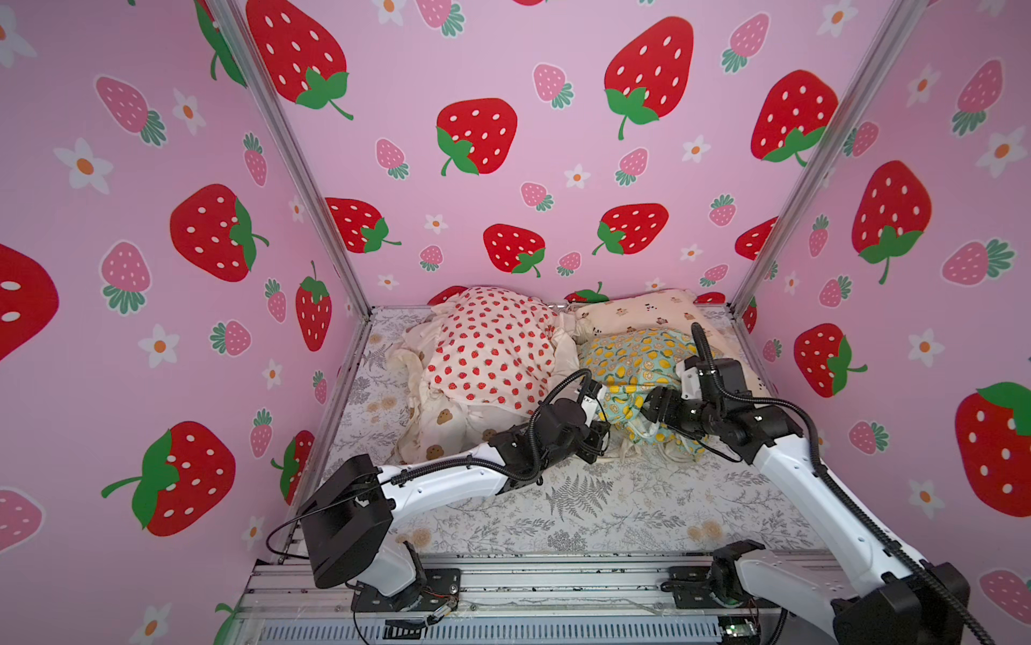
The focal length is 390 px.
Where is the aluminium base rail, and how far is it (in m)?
(504, 600), 0.750 m
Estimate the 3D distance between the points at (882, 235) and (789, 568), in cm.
64.1
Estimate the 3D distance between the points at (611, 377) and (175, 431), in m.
0.766
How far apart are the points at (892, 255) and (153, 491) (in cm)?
130.0
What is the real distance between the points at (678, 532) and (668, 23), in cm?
99.9
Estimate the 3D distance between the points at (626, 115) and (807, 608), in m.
0.924
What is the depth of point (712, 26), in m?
0.732
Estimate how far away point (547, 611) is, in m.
0.738
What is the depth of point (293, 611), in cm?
73.3
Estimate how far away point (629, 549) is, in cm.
80.9
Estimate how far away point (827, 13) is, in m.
0.718
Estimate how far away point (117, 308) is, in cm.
52.7
